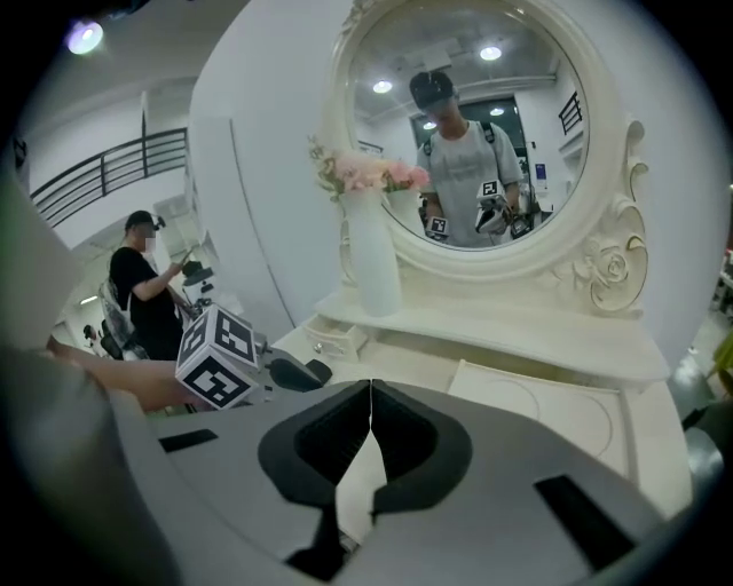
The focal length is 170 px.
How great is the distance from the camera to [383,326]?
326 mm

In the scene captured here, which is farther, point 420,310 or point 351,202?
point 420,310

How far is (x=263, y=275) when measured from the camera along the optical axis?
928 millimetres

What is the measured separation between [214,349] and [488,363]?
1.306ft

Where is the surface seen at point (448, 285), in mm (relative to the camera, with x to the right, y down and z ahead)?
(151, -19, 324)

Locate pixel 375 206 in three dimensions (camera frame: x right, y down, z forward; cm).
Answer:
(0.6, -15.2, 27.7)

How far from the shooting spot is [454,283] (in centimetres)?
31.6

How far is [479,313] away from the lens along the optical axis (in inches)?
11.20

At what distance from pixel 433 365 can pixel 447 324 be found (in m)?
0.092

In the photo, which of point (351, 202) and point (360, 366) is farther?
point (360, 366)

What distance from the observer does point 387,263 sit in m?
0.316

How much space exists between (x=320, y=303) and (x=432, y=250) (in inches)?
12.58

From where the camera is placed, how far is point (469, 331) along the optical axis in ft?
0.822

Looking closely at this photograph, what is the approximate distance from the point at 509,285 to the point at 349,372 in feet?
1.137

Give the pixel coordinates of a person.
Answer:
(143,276)

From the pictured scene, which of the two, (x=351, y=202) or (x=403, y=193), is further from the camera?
(x=403, y=193)

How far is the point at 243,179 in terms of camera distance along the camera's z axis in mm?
705

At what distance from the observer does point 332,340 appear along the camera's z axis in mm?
349
